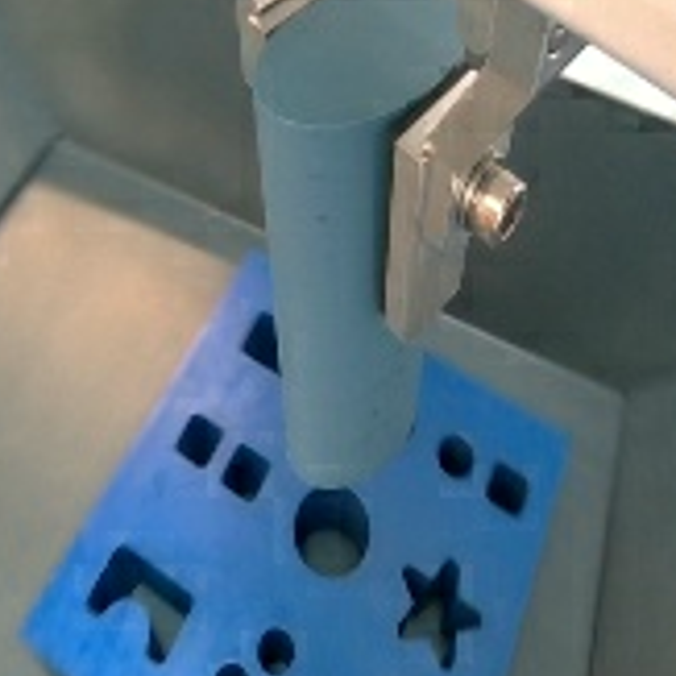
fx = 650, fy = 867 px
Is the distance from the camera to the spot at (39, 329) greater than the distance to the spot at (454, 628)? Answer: Yes.
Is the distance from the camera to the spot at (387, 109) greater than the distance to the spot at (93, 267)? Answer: No.
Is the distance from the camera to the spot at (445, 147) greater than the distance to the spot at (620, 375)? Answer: No.
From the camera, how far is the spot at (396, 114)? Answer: The spot at (396, 114) sits about 4.5 in away.
